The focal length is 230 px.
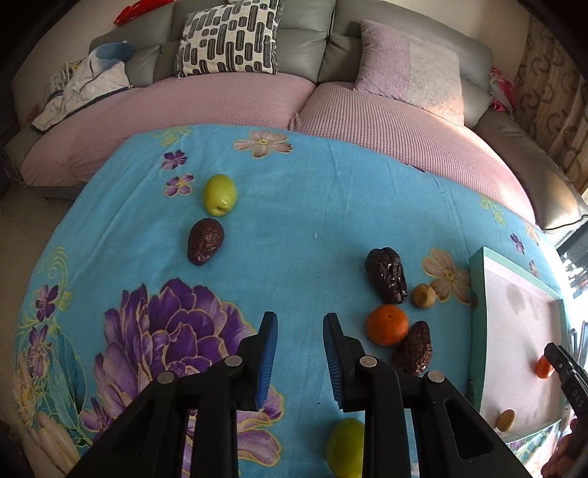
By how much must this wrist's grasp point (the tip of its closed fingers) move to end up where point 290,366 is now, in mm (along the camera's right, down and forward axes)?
(-5, 49, 32)

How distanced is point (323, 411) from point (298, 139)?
35.4cm

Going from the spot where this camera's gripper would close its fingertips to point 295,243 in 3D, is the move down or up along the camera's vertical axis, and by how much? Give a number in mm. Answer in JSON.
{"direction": "up", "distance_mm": 51}

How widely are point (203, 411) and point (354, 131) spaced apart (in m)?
0.46

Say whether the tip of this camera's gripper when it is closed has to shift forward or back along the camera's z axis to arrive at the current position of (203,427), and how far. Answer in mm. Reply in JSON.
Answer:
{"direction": "back", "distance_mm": 88}

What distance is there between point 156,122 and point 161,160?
0.23 metres

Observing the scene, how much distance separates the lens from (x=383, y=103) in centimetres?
49.0

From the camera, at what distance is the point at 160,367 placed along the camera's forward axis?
144 millimetres

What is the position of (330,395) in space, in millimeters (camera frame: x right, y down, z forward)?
(25, 106, 152)

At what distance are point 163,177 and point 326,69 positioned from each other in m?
0.79

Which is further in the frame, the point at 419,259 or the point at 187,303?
the point at 419,259

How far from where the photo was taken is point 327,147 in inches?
12.52

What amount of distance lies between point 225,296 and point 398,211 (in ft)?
0.75

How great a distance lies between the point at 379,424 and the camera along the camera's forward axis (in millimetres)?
44

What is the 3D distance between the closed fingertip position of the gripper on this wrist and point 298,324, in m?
0.05

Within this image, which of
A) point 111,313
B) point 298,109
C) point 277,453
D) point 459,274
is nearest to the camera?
point 277,453

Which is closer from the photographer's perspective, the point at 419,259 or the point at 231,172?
the point at 419,259

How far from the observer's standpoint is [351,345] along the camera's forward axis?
85 millimetres

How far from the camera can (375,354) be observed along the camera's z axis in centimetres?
17.2

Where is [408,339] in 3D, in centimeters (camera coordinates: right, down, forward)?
(9.1, 6.6, 16.2)

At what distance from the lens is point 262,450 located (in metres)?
0.12

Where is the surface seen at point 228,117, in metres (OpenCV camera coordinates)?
(-0.143, -0.292, 0.385)

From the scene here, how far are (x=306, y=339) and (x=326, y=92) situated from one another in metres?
0.68

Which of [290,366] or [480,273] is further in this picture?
[480,273]

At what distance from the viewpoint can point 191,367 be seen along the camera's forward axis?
149 mm

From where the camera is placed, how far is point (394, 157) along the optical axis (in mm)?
363

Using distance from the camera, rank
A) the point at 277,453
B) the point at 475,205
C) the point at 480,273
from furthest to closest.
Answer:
the point at 475,205 → the point at 480,273 → the point at 277,453
